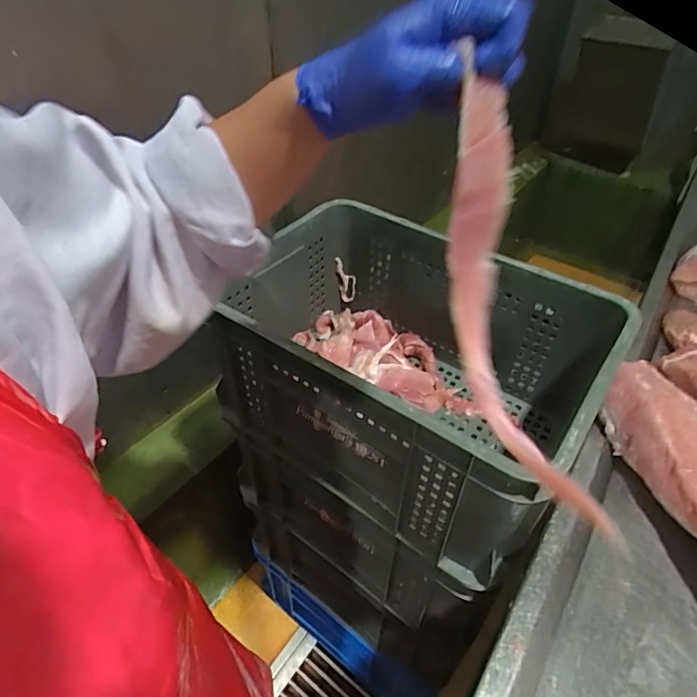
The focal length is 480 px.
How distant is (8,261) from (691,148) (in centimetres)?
272.1

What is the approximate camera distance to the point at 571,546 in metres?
0.56

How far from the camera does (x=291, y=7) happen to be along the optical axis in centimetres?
68.6

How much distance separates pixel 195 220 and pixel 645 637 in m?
0.60

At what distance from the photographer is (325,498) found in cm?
73.6

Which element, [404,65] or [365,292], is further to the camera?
[365,292]

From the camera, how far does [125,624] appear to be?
10.29 inches

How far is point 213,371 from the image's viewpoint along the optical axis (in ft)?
3.32

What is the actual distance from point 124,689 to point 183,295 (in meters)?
0.26

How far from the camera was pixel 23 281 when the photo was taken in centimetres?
23.8

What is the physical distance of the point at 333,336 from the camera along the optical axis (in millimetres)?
905

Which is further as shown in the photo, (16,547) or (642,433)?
(642,433)

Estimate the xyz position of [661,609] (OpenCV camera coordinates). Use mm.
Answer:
(342, 285, 537)

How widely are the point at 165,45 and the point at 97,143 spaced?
544 millimetres

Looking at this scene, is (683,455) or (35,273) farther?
(683,455)

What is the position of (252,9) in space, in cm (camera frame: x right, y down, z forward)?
(-15.4, -54.1, 76.6)

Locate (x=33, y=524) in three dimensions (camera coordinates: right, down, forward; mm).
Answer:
(-137, 76, 209)

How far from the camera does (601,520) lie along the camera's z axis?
246 millimetres

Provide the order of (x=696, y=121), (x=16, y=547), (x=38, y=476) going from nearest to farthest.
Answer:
(x=16, y=547)
(x=38, y=476)
(x=696, y=121)

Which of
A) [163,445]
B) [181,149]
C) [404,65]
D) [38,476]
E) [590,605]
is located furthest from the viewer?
[163,445]

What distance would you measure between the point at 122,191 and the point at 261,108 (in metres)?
0.12

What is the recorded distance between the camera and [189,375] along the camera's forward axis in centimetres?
101.7

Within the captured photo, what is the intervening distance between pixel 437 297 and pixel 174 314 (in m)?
0.55
